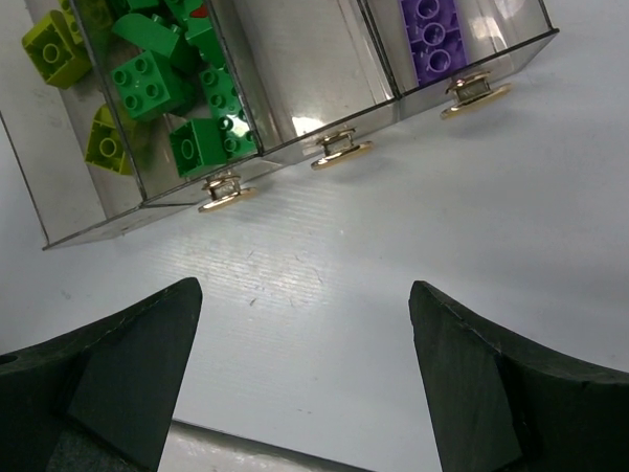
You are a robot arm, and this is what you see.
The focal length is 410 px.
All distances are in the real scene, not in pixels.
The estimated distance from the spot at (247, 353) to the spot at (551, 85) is 28 cm.
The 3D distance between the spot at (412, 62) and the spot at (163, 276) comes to 24 cm.
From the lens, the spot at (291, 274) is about 30 cm away.
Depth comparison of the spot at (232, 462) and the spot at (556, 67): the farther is the spot at (232, 462).
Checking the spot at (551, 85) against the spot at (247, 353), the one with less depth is the spot at (551, 85).
